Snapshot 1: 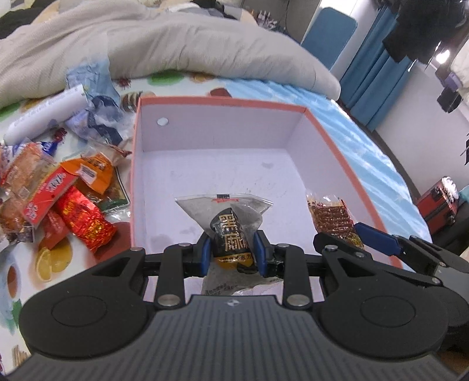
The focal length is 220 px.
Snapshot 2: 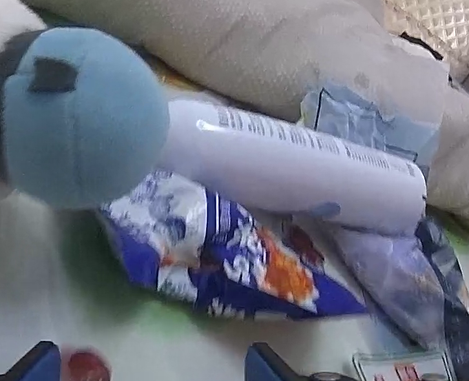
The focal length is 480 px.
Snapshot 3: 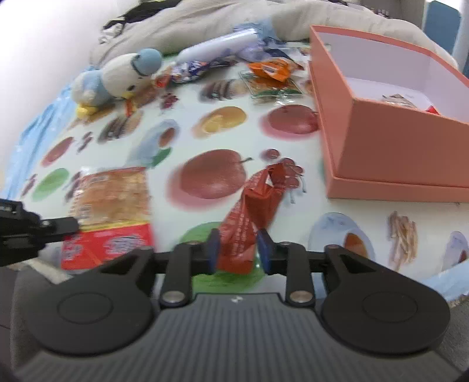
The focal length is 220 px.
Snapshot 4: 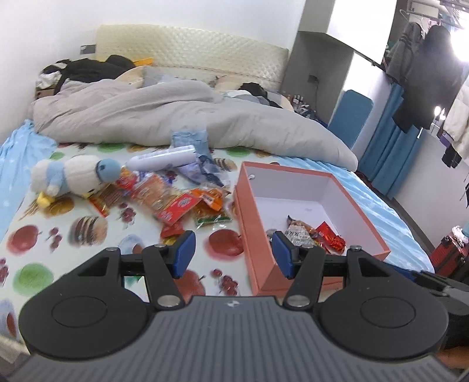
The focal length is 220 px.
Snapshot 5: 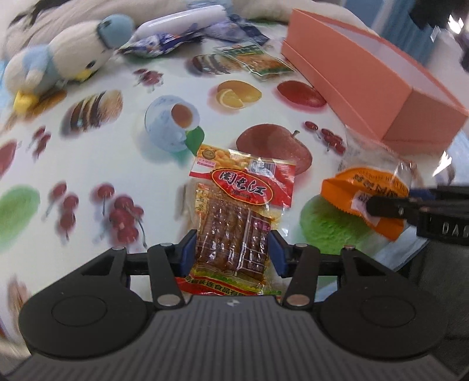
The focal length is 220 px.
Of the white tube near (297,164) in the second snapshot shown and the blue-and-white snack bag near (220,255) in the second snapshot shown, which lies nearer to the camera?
blue-and-white snack bag
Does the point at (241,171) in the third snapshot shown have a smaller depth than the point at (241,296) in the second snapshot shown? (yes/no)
no
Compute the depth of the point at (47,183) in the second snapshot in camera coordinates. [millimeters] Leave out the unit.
146
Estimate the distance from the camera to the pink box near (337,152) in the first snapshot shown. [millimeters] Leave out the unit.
331
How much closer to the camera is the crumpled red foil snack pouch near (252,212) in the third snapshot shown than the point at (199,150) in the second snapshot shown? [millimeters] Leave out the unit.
109
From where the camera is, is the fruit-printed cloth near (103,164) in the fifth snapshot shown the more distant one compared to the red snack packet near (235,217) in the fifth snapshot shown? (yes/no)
yes
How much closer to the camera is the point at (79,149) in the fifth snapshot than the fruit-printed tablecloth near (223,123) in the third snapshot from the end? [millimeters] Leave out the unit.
126
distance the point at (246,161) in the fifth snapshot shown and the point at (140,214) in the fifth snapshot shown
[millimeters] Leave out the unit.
104
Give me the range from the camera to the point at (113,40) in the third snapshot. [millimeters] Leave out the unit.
773
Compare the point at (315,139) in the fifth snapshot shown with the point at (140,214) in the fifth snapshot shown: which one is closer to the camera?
point at (140,214) in the fifth snapshot shown
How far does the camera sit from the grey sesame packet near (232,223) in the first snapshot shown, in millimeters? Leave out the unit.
142
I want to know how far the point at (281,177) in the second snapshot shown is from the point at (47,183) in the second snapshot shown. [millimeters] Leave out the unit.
161
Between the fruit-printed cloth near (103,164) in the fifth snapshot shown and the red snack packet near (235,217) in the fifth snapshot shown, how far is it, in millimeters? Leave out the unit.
153
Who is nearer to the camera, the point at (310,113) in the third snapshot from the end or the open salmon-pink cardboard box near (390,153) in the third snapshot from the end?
open salmon-pink cardboard box near (390,153) in the third snapshot from the end
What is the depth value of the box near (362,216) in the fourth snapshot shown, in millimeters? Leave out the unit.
506
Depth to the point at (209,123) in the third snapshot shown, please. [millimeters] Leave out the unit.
343
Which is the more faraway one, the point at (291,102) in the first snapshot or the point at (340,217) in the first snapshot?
point at (291,102) in the first snapshot
